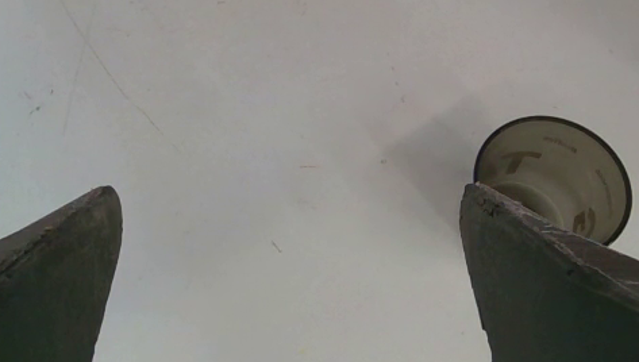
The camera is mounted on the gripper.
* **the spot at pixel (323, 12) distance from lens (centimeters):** 50.9
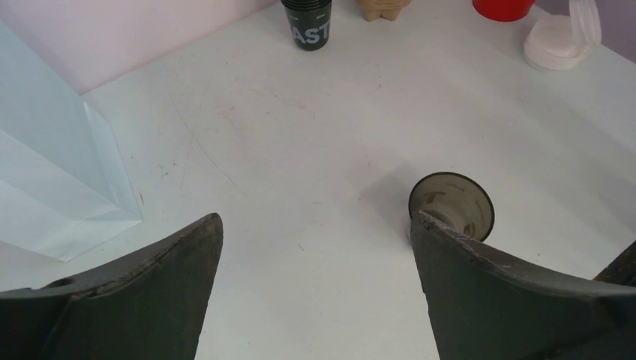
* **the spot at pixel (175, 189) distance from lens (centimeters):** 47.8
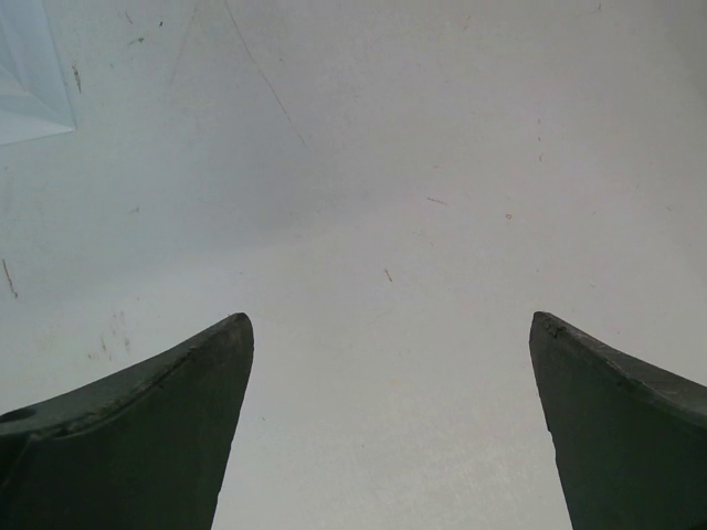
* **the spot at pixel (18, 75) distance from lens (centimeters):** 27.7
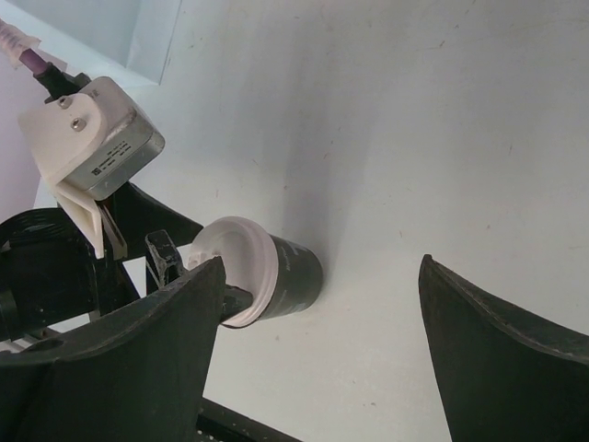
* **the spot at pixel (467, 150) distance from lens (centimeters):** 33.6
